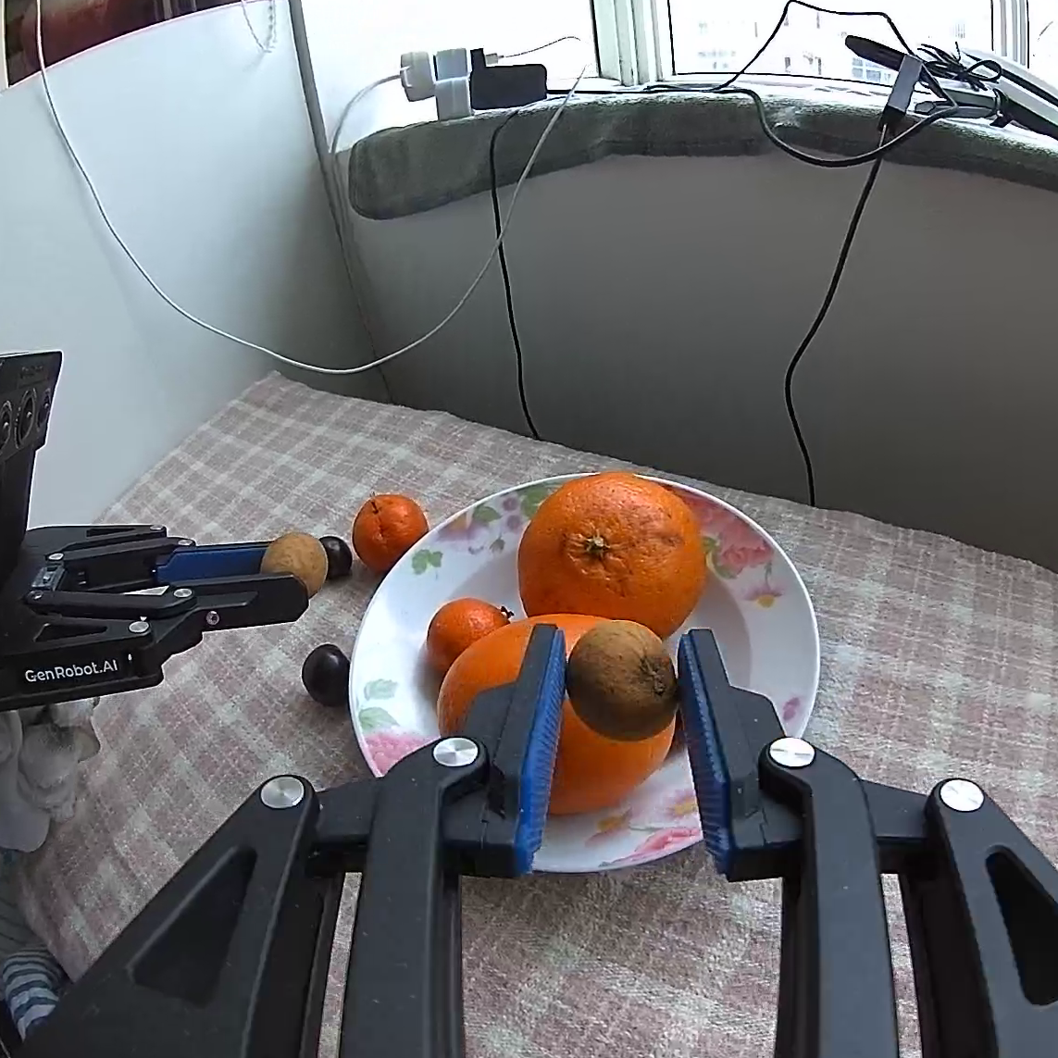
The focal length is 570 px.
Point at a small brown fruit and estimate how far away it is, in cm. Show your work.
Position in the image: (617, 678)
Edge pixels: (621, 620), (621, 740)
Apparent size = 740 − 620 = 120 px
True size ≈ 2.6 cm
Distance = focal length × true size ÷ apparent size = 570 × 2.6 ÷ 120 = 12.3 cm
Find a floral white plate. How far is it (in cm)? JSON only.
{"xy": [756, 603], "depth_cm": 22.0}
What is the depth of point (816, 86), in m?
0.771
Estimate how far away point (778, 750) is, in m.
0.078
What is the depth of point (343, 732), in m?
0.214
